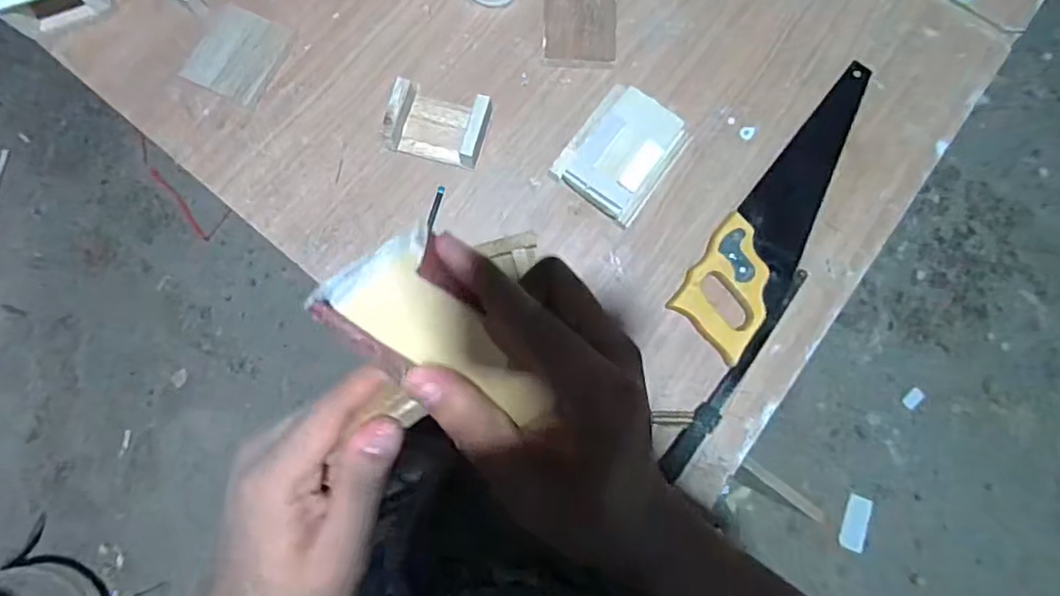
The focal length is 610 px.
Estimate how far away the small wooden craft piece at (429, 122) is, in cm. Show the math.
Edges: (384, 112), (485, 134)
True size ~ 12.5 cm
Apparent size = sqrt((485 - 384)**2 + (134 - 112)**2) = 103 px
Distance = focal length * true size / apparent size = 610 * 12.5 / 103 = 74.0 cm
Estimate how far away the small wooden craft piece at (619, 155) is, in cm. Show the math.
Edges: (658, 101), (587, 202)
True size ~ 14.6 cm
Apparent size = sqrt((658 - 587)**2 + (202 - 101)**2) = 123 px
Distance = focal length * true size / apparent size = 610 * 14.6 / 123 = 72.4 cm
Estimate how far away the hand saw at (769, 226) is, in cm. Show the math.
Edges: (867, 68), (702, 337)
True size ~ 37.3 cm
Apparent size = sqrt((867 - 702)**2 + (337 - 68)**2) = 316 px
Distance = focal length * true size / apparent size = 610 * 37.3 / 316 = 72.0 cm
